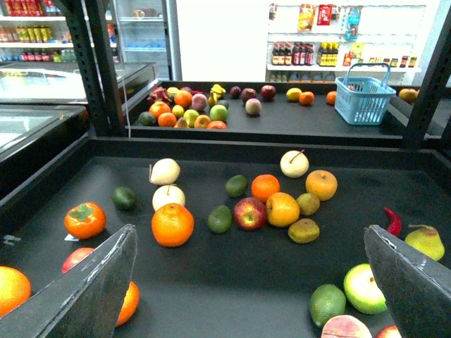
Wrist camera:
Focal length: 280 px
**In the camera view, does sliding the red apple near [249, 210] toward the red chilli mean moving it left or right? Return JSON.**
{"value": "right"}

**If someone said the red chilli is to the right of the red apple in this photo, would they be wrong? Return JSON.**
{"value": "no"}

**If a ripple spread out evenly in all directions from the camera, which object would it pass first, the red chilli or the lemon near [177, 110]? Return JSON.**
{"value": "the red chilli"}

